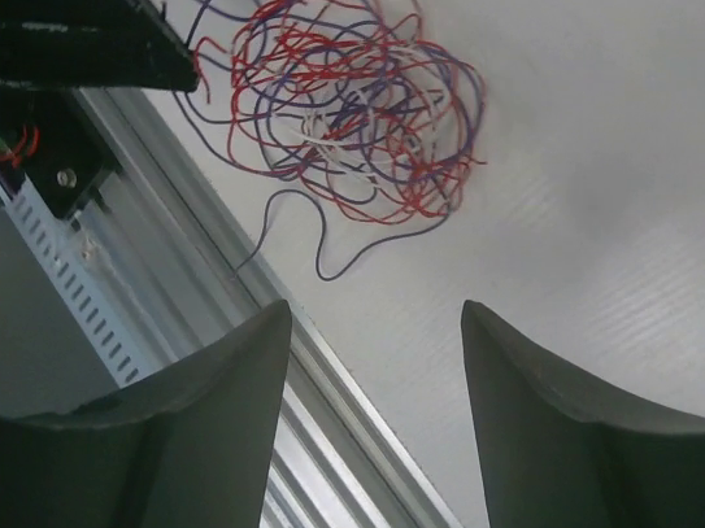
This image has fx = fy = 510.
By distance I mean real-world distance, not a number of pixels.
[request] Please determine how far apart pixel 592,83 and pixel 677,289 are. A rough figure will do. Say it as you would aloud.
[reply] Four inches
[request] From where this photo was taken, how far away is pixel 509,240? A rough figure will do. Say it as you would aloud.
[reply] Ten inches
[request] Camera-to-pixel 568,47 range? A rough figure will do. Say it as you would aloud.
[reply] Nine inches
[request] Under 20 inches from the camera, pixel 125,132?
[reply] Yes
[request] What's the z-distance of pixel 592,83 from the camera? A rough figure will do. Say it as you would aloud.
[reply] Nine inches
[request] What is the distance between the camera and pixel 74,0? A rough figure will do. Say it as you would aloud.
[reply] Seven inches
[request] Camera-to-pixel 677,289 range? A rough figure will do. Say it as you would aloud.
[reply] Nine inches
